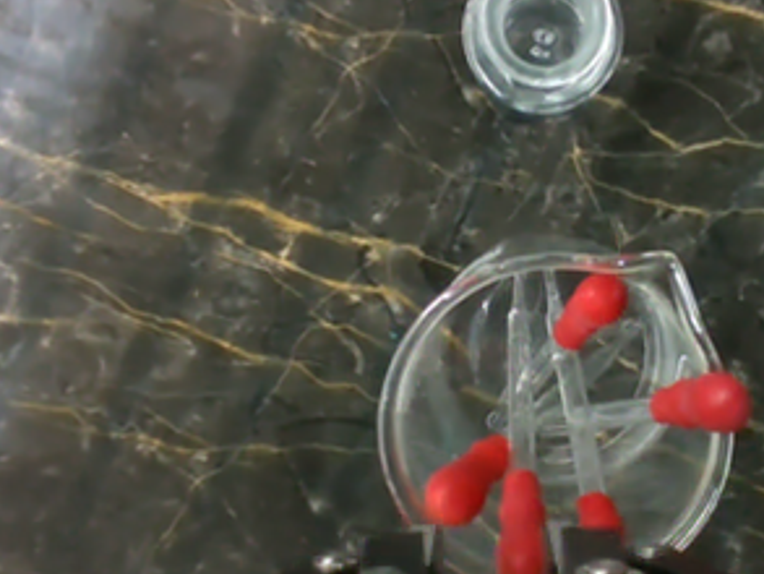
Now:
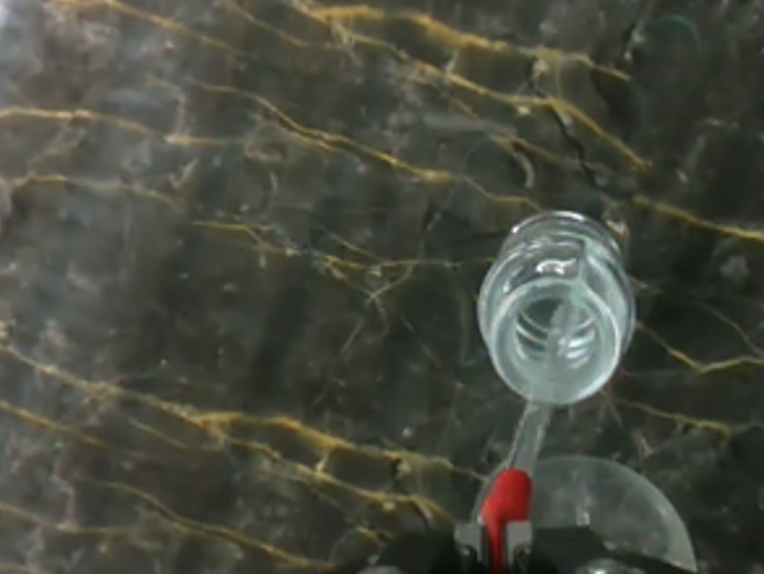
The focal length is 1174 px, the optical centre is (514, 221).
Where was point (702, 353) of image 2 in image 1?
[683, 133]
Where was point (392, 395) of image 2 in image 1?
[363, 176]
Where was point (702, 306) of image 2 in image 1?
[684, 83]
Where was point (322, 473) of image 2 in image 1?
[285, 261]
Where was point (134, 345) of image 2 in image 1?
[95, 117]
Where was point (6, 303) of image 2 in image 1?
out of view
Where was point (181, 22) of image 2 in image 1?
out of view
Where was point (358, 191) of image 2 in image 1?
out of view
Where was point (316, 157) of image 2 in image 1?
out of view
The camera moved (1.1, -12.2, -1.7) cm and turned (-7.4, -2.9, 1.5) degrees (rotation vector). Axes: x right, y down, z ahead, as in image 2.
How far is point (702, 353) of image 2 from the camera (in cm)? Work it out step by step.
In image 1: (683, 133)
Lens distortion: small
Without the rotation = (683, 133) rotated by (7.4, 2.9, -1.5) degrees = (744, -29)
Shift in y = -29 − 353 = -382 px
Pixels from centre = -29 − 221 = -250 px
Depth = (focal length × move down − pixels from centre × move ahead) ÷ shift = (1174 × (-12.2) − (-250) × (-1.7)) ÷ (-382) = (-14322.8 − 425) ÷ (-382) = -14747.8 ÷ (-382) = 38.6 cm
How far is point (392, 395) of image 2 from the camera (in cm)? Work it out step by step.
In image 1: (363, 176)
Lens distortion: small
Without the rotation = (363, 176) rotated by (7.4, 2.9, -1.5) degrees = (418, 26)
Shift in y = 26 − 395 = -369 px
Pixels from centre = 26 − 221 = -195 px
Depth = (focal length × move down − pixels from centre × move ahead) ÷ shift = (1174 × (-12.2) − (-195) × (-1.7)) ÷ (-369) = (-14322.8 − 331.5) ÷ (-369) = -14654.3 ÷ (-369) = 39.7 cm
